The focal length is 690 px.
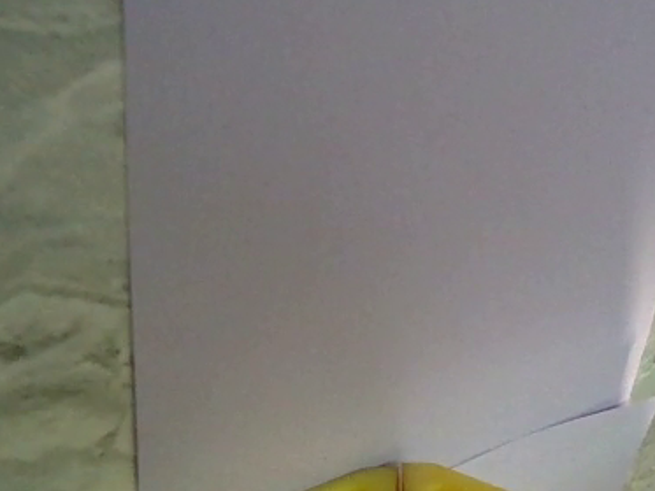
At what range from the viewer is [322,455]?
0.082m

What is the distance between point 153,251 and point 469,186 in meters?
0.041

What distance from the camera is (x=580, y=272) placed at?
110 mm

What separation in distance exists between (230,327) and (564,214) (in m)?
0.058

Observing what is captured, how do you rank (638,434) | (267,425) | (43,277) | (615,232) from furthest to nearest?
(638,434) → (615,232) → (267,425) → (43,277)

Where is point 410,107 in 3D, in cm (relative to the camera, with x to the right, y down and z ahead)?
(0.9, -1.4, 7.2)

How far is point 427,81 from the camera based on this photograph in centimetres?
7.2

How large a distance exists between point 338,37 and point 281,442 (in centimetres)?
4.3

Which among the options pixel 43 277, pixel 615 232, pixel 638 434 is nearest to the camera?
pixel 43 277

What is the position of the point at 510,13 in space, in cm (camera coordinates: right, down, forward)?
(2.1, -2.7, 7.7)

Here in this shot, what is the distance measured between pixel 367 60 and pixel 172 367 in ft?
0.112

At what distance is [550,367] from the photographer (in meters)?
0.114

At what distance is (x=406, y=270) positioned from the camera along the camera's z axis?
0.265 feet

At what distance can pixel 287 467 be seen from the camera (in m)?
0.078

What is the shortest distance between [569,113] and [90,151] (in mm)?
66

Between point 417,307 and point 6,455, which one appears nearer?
point 6,455

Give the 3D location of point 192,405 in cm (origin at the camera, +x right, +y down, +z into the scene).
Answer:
(-1.3, 1.5, 6.7)

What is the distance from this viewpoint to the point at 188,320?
0.208 ft

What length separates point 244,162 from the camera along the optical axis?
6.2cm

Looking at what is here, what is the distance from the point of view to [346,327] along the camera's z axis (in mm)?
77

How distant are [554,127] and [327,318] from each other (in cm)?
4.2

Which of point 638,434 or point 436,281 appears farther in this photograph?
point 638,434
